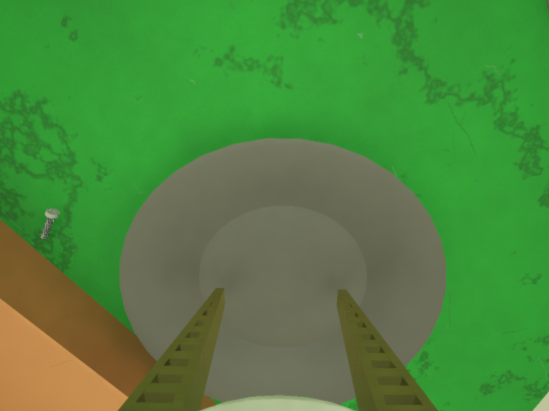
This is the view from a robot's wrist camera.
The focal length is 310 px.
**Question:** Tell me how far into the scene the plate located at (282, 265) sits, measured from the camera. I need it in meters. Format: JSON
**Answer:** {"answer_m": 0.16}

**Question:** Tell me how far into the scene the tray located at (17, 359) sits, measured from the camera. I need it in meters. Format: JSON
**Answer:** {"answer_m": 0.19}

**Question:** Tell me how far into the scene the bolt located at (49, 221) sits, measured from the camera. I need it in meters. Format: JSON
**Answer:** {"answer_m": 0.16}

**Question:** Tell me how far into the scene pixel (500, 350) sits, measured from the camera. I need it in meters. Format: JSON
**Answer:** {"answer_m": 0.18}

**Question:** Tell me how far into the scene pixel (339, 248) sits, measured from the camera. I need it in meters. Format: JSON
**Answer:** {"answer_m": 0.16}

